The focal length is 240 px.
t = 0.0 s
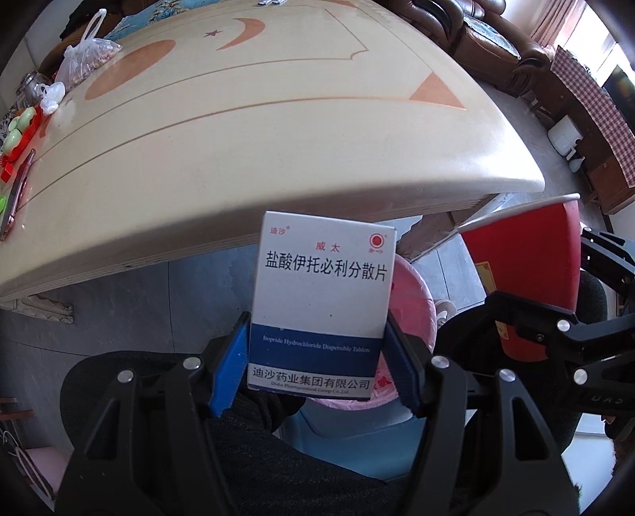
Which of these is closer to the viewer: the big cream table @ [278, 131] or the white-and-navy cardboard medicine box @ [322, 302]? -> The white-and-navy cardboard medicine box.
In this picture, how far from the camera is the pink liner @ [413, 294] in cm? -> Approx. 39cm.
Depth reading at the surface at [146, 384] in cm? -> Approx. 6cm.
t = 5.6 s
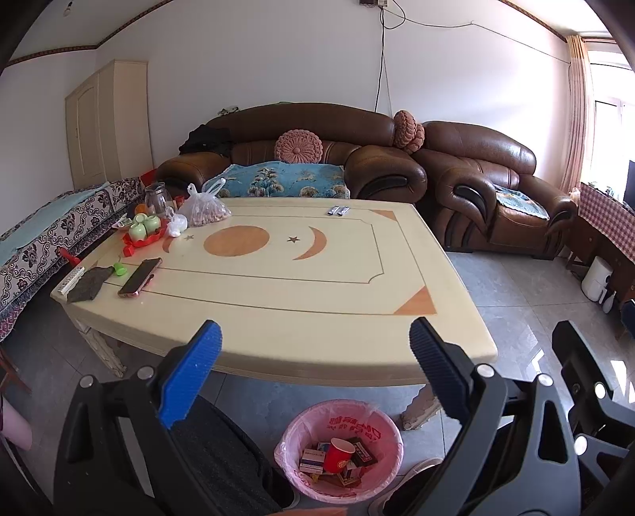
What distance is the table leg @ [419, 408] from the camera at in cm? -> Approx. 54cm.
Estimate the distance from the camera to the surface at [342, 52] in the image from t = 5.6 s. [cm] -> Approx. 160cm.
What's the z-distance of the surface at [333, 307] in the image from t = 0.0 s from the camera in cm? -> Approx. 10cm.
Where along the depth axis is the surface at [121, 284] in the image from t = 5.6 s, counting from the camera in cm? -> Approx. 52cm.
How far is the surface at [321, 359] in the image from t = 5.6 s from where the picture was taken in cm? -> Approx. 38cm.
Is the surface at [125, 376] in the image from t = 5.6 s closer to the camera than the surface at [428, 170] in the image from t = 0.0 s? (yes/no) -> No.
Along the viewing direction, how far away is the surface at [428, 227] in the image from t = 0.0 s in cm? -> Approx. 48cm.
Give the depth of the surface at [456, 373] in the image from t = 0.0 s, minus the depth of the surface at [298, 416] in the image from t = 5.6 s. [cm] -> -38cm.
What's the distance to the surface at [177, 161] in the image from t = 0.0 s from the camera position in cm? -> Approx. 18cm.
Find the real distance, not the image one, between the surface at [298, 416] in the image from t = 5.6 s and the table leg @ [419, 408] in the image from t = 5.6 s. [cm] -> Approx. 34cm.
